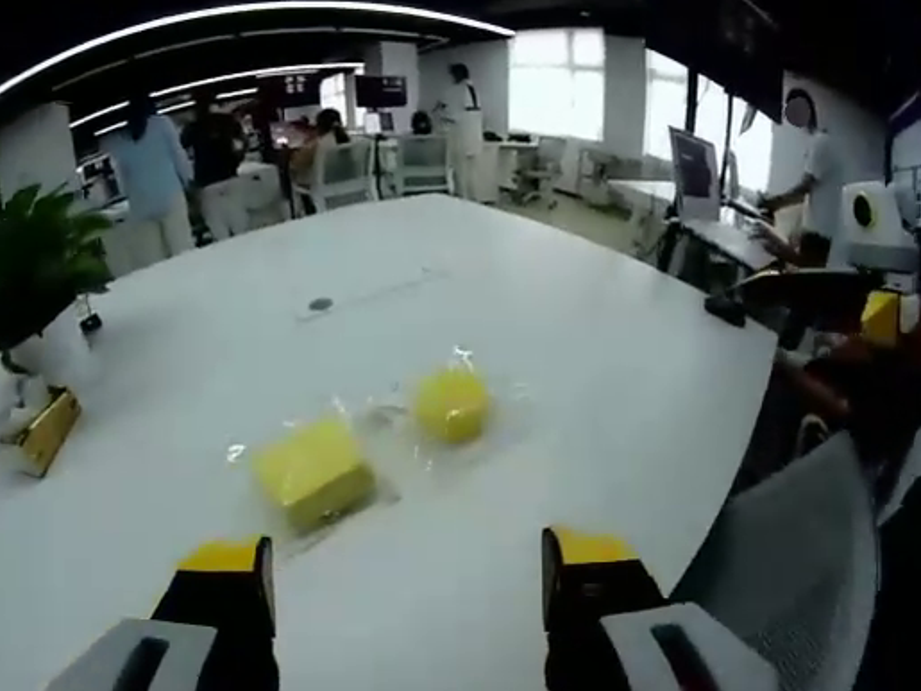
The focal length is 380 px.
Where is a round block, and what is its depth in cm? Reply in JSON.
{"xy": [453, 405], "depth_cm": 35.9}
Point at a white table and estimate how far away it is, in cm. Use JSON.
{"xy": [417, 272], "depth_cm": 70.2}
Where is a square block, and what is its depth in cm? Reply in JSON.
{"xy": [313, 469], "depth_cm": 29.5}
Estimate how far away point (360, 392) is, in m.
0.43
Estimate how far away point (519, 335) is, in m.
0.52
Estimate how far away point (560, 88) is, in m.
3.94
